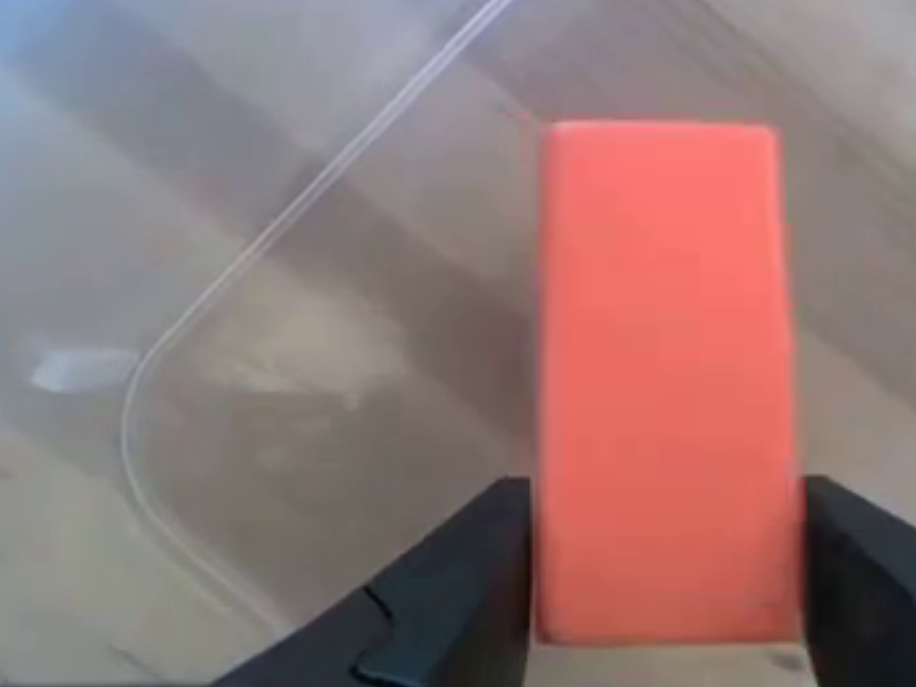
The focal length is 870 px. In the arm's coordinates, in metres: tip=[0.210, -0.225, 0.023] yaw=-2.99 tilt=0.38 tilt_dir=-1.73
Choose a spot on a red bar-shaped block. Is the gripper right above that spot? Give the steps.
Red bar-shaped block: pixel (659, 376)
Going straight down, the gripper lands at: (670, 510)
Gap right in the picture ≈ -0.003 m
Gap up in the picture ≈ 0.017 m
Picture right, in the arm's axes = (cos(yaw), sin(yaw)) = (cos(-2.99), sin(-2.99)) = (-0.989, -0.151)
Picture up, in the arm's axes = (-sin(yaw), cos(yaw)) = (0.151, -0.989)
Move = gap right · picture right + gap up · picture up = -0.003 · (-0.989, -0.151) + 0.017 · (0.151, -0.989) = (0.006, -0.016) m
Goal = tip + move = (0.210, -0.225) + (0.006, -0.016) = (0.216, -0.241) m
Distance to move = √(0.006² + (-0.016)²) = 0.017 m
Lined up (within 0.02 m)? 0.017 < 0.02, so yes
